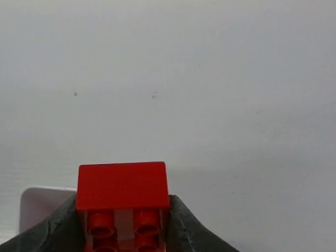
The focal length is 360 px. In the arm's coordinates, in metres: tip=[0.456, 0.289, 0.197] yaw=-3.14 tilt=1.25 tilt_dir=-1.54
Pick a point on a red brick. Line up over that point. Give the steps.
Red brick: at (123, 184)
Going straight down, the gripper lands at: (125, 203)
Error right in the picture ~ 0.003 m
Error up in the picture ~ 0.001 m
Picture right, in the arm's axes = (cos(yaw), sin(yaw)) = (cos(-3.14), sin(-3.14)) = (-1.000, -0.002)
Picture up, in the arm's axes = (-sin(yaw), cos(yaw)) = (0.002, -1.000)
Move = error right * picture right + error up * picture up = 0.003 * (-1.000, -0.002) + 0.001 * (0.002, -1.000) = (-0.003, -0.001) m
Goal = tip + move = (0.456, 0.289) + (-0.003, -0.001) = (0.453, 0.288) m
Length of the move = sqrt((-0.003)**2 + (-0.001)**2) = 0.003 m
Lined up to begin with (within 0.02 m)? 0.003 < 0.02, so yes
